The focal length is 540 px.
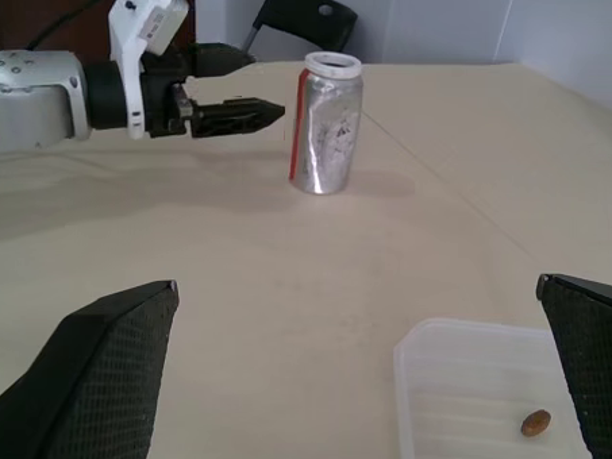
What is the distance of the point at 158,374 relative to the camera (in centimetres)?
9.1

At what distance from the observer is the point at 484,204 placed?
0.514 metres

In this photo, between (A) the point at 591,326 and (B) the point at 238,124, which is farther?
(B) the point at 238,124

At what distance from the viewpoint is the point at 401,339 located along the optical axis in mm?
332

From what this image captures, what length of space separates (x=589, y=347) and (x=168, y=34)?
34.5 centimetres

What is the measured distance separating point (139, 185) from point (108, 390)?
1.396 feet

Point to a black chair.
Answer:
(316, 20)

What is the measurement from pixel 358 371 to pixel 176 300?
23.0 centimetres

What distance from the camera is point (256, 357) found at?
32.2 centimetres

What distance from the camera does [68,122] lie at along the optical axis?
0.368 meters

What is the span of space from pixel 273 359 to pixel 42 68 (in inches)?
9.48

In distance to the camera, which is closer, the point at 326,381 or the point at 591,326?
the point at 591,326

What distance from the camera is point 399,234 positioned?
17.90 inches

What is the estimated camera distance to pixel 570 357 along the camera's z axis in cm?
9.1

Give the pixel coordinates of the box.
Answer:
[437,328]

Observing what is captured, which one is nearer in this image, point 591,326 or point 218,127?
point 591,326

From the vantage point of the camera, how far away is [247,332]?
34.0cm

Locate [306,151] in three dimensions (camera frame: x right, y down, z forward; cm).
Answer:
(-0.1, -6.7, 46.1)

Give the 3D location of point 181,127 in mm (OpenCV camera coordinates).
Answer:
(-94, -76, 400)
